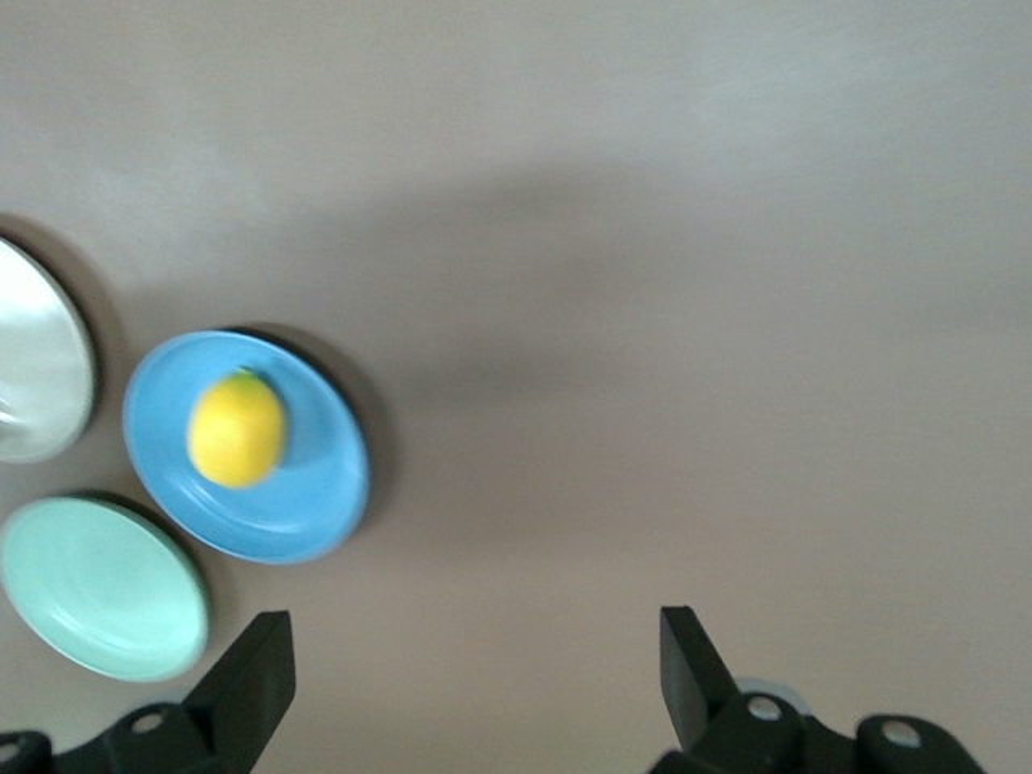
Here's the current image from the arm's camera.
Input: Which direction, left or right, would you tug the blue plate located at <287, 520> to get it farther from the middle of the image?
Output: left
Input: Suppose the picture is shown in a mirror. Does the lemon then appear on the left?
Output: no
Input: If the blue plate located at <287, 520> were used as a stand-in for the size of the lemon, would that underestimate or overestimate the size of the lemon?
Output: overestimate
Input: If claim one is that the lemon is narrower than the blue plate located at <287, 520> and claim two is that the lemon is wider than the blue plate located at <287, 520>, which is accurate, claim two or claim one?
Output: claim one
